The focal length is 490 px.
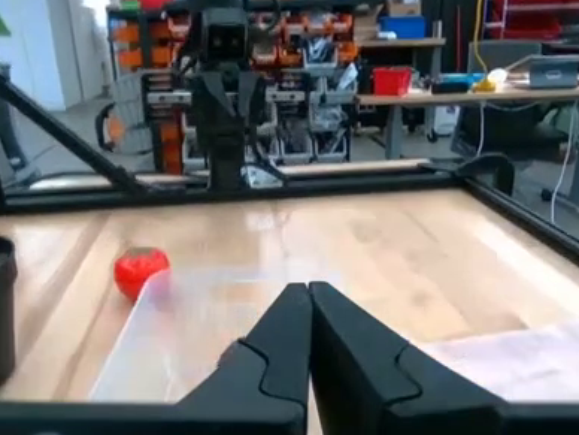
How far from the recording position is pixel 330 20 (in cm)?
219.7

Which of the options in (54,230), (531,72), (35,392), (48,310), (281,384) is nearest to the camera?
(281,384)

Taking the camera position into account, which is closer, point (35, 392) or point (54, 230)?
point (35, 392)

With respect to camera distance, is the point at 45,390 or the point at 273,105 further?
the point at 273,105

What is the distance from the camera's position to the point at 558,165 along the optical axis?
364.1 cm

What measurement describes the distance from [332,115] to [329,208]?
5.475 ft

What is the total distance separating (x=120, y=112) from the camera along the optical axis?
3.044 metres

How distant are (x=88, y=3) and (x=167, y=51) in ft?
9.237

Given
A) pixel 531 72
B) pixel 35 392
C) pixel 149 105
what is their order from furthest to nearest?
pixel 531 72
pixel 149 105
pixel 35 392

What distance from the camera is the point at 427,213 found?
2.224ft

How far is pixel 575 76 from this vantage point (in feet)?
8.305

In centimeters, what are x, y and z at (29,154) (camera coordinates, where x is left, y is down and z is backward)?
(182.4, -43.8, -325.5)

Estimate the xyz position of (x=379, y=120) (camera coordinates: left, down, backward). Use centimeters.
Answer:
(-66.1, -71.7, -362.6)

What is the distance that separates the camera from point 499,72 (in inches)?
102.69

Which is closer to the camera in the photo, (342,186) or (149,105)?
(149,105)

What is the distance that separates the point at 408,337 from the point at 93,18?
205.24 inches

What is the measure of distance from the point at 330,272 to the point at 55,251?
33.8cm

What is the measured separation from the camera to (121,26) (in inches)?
104.85

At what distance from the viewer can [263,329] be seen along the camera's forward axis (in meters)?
0.078

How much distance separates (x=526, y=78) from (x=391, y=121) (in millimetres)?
716

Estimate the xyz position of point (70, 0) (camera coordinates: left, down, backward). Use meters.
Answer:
(2.156, -2.129, -4.599)

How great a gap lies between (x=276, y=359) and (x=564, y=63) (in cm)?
292.7

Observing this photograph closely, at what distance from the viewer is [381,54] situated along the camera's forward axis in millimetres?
3620
